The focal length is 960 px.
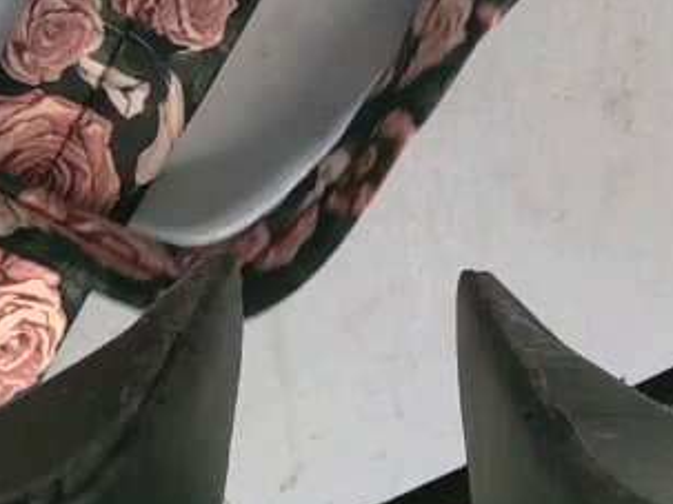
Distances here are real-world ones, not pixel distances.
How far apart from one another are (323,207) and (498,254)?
71 millimetres

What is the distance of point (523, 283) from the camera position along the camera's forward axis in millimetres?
275

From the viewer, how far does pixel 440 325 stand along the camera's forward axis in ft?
0.869

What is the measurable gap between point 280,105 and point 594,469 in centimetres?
14.9

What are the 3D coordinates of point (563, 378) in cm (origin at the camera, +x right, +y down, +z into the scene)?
(2.3, 1.3, 9.8)

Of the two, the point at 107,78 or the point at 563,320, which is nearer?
the point at 107,78

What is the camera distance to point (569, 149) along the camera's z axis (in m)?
0.262

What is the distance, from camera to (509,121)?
0.807ft

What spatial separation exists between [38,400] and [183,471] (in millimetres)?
16

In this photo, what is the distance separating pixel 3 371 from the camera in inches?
7.41

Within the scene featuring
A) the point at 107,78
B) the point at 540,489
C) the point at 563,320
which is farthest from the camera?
the point at 563,320

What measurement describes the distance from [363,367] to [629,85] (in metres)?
0.108

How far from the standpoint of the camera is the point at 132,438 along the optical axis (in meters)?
0.083

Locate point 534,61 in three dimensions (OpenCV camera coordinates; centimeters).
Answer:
(5.1, -4.9, 24.2)

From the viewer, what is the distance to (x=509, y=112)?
245 millimetres

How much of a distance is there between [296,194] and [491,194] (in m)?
0.062

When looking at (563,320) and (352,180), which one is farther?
(563,320)

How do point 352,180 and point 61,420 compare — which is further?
point 352,180

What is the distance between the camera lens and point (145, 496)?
8.2 centimetres

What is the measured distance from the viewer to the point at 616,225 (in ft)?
0.937

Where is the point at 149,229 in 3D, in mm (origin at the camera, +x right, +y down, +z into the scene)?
(-40, -5, 206)

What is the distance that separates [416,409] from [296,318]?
5.6 cm

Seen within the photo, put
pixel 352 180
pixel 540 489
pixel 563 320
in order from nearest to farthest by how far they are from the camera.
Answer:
pixel 540 489 → pixel 352 180 → pixel 563 320
